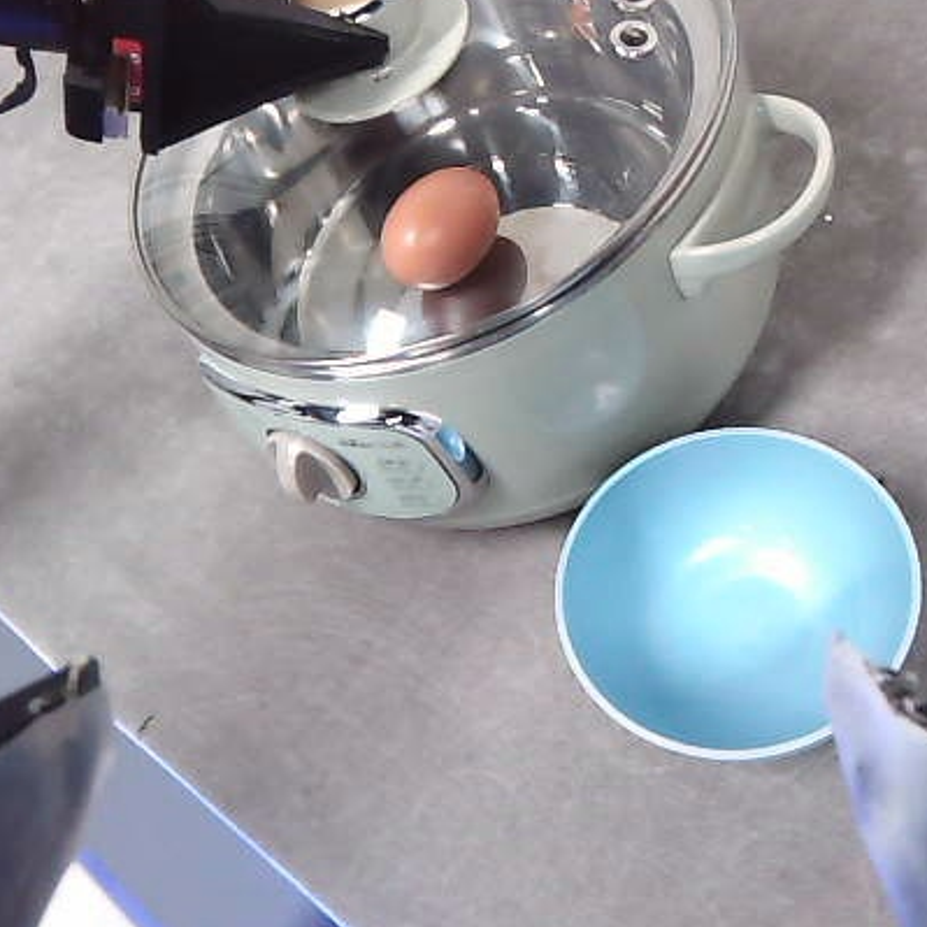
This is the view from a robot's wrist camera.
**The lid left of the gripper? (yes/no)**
no

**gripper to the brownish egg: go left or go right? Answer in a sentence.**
The brownish egg is positioned to the gripper's left.

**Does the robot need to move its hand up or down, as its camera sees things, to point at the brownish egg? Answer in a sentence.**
Judging by the wrist camera, the tool tip reaches alignment with the brownish egg by moving up.

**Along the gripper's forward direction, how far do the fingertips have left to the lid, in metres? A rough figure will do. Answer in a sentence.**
In the gripper's forward direction, the gap from the tips to the lid measures 0.39 metres.

